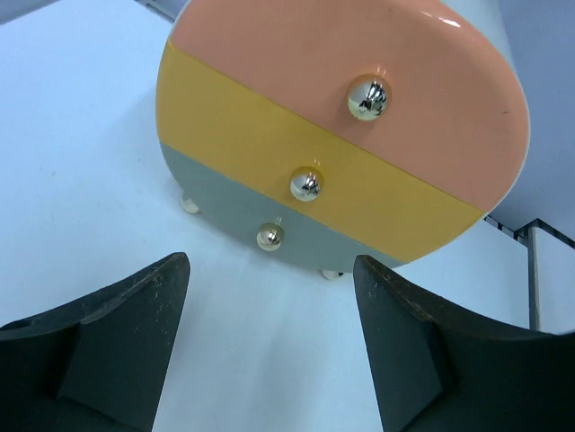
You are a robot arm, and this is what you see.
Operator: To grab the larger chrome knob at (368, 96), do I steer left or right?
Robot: right
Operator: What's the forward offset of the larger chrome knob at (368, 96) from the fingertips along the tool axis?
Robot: 0.077 m
